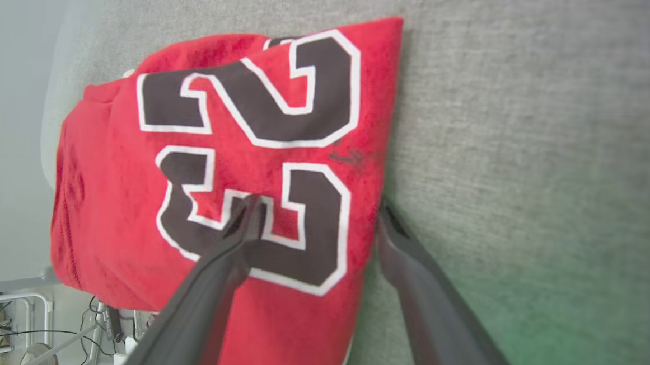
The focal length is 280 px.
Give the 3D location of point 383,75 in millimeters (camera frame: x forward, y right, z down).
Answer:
(89, 19, -35)

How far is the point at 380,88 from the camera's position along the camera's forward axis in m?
0.089

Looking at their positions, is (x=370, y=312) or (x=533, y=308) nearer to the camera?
(x=533, y=308)

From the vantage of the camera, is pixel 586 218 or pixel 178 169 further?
pixel 178 169

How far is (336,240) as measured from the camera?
0.093m

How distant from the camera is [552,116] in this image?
0.073 meters

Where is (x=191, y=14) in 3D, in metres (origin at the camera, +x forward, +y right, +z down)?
(0.163, -0.082, -0.104)

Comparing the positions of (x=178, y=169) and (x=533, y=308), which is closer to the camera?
(x=533, y=308)

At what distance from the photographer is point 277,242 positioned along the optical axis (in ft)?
0.332

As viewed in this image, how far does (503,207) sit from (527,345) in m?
0.040

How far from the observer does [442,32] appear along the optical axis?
0.289 feet

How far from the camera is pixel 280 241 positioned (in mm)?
101

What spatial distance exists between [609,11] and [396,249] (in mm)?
82

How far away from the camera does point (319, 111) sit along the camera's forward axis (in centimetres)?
9.2

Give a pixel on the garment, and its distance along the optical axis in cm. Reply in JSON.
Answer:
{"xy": [124, 155], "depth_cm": 13.3}

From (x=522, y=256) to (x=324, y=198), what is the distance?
0.197 feet

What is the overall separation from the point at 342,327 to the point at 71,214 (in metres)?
0.202

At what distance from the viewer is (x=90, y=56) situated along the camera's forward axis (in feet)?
0.851

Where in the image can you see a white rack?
[12,323]
